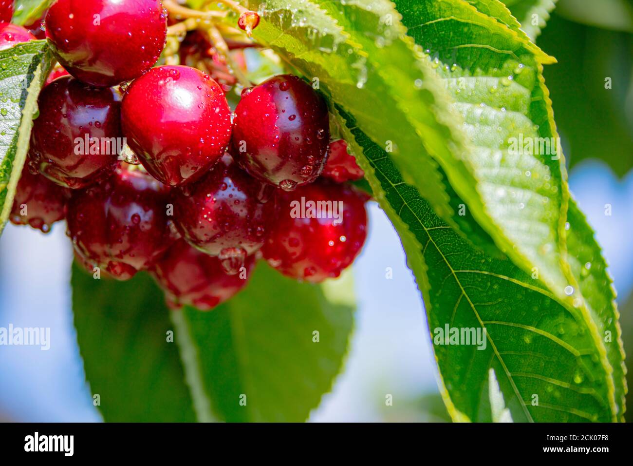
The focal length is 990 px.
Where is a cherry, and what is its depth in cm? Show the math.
Location: (176, 123)
Edges: (162, 67), (190, 180)
Apparent span = √((190 - 162)² + (180 - 67)²) = 116 px
Real span ≈ 2.4 cm
Distance from the camera = focal length × real span / apparent span = 990 × 2.4 / 116 = 20.5 cm
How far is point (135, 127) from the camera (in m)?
0.204
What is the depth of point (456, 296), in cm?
22.0
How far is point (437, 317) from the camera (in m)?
0.219
